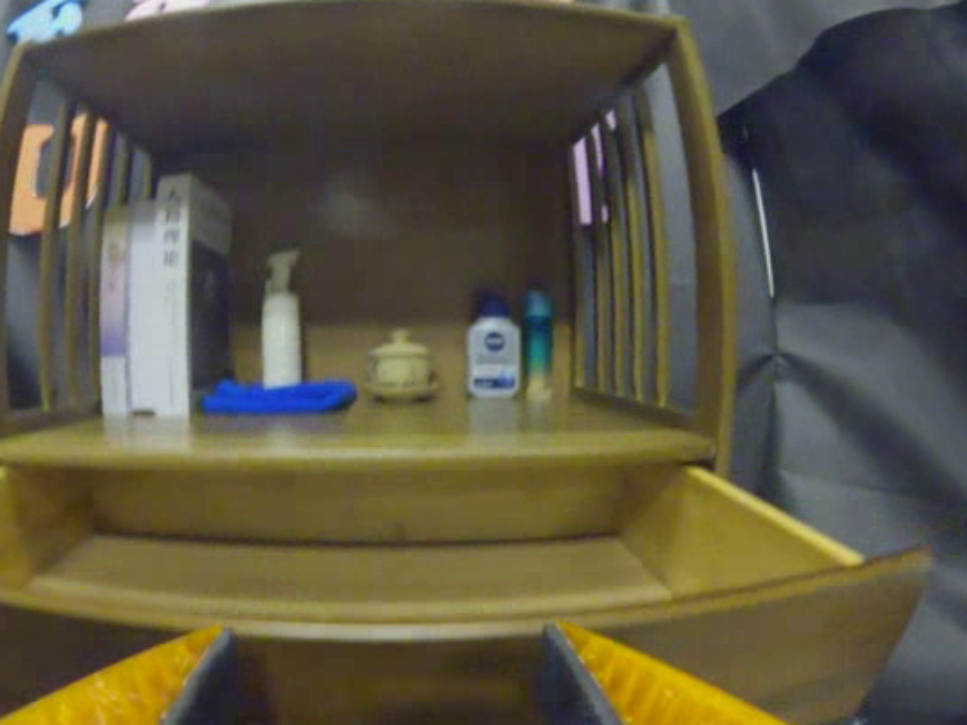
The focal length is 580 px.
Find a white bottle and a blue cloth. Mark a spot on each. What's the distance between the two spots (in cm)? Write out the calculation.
White bottle: at (282, 311), depth ≈ 64.7 cm
Blue cloth: at (314, 395), depth ≈ 57.1 cm
Offset across the image ≈ 12.3 cm
Depth offset = 64.7 - 57.1 = 7.6 cm
Total distance = sqrt(offset across the image^2 + depth offset^2) = sqrt(12.3^2 + 7.6^2) = 14.5 cm
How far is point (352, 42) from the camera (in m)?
0.384
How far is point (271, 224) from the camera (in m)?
0.675
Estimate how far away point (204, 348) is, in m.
0.594
